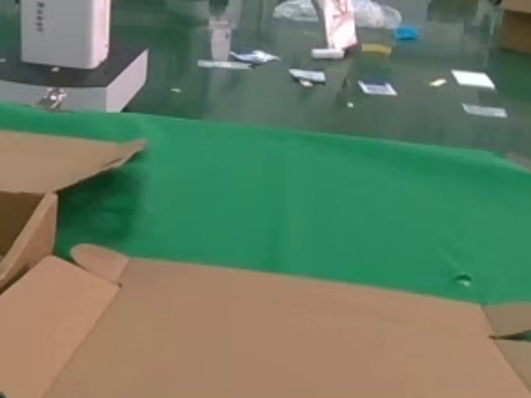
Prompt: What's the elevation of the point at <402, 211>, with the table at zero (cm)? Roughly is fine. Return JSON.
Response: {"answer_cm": 0}

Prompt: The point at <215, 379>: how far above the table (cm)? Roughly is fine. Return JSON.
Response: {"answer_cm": 3}

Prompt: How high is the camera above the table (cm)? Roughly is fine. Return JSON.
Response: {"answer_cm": 27}

